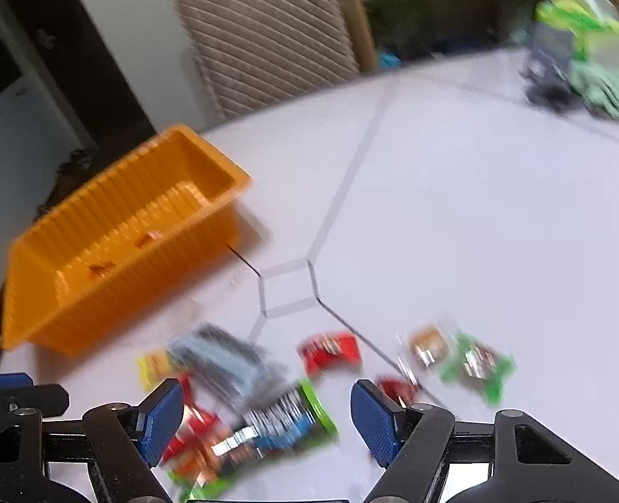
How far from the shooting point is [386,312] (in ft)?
0.986

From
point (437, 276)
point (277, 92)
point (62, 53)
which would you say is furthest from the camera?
point (62, 53)

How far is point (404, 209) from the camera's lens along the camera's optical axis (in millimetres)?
372

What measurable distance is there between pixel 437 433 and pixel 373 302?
230mm

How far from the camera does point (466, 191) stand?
0.368 m

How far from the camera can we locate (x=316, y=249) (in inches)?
14.43

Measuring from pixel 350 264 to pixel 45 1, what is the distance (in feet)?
10.395

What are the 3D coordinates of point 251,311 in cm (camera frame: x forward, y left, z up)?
(33.6, 4.7, -4.9)

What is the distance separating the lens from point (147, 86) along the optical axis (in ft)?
4.355

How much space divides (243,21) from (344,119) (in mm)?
718

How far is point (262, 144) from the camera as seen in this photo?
536 millimetres

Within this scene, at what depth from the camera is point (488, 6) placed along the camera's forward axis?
1.183 meters

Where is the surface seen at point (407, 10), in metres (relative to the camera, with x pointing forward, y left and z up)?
(1.218, -0.350, 0.823)

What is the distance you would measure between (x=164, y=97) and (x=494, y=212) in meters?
1.347

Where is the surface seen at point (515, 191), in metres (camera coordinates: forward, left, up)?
(0.351, -0.193, 0.058)

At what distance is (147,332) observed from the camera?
352mm

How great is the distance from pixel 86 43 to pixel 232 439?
311.3cm

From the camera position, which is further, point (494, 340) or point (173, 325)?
point (173, 325)

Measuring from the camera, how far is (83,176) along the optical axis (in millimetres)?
2629

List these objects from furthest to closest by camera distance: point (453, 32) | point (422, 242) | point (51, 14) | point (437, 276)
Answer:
point (51, 14) → point (453, 32) → point (422, 242) → point (437, 276)

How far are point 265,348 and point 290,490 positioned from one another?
4.42 inches

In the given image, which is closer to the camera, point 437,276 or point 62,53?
point 437,276

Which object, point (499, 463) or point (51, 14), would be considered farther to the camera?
point (51, 14)
